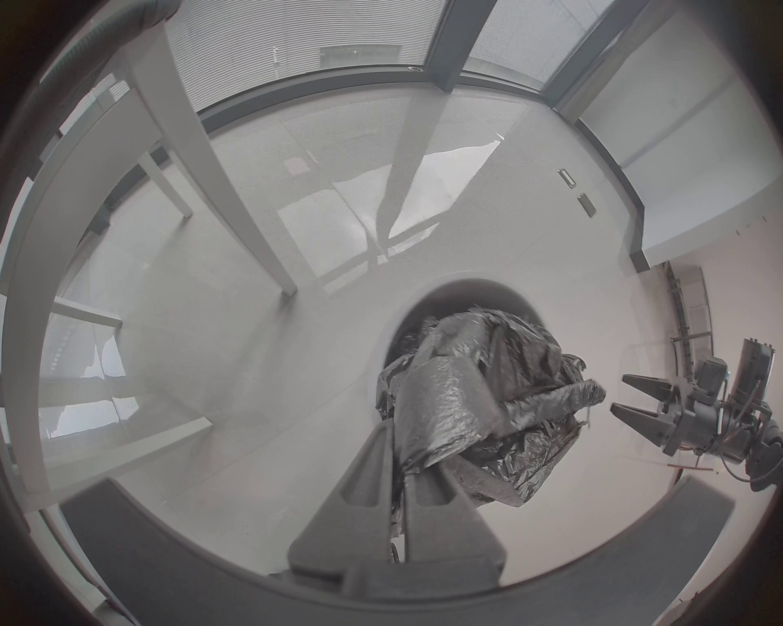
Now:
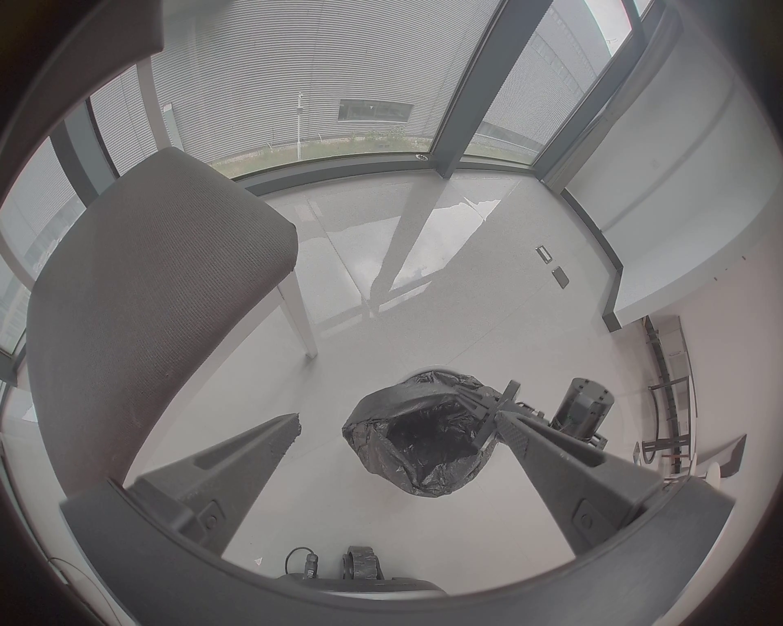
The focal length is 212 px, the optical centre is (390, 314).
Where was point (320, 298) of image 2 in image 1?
[299, 221]
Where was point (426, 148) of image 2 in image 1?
[420, 60]
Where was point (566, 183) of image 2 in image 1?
[580, 113]
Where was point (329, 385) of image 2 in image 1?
[317, 331]
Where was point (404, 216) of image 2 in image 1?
[402, 127]
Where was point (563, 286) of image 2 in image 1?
[590, 215]
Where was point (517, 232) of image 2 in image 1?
[535, 154]
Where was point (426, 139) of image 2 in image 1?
[421, 52]
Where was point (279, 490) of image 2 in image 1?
[268, 472]
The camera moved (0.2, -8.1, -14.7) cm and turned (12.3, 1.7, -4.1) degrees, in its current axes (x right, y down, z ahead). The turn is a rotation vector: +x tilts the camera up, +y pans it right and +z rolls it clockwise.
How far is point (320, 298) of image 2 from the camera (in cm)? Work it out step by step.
In image 1: (299, 221)
Lens distortion: too large to triangulate
Depth by eye: about 61.0 cm
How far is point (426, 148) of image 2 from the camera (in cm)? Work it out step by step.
In image 1: (420, 60)
Lens distortion: too large to triangulate
Depth by eye: about 100.0 cm
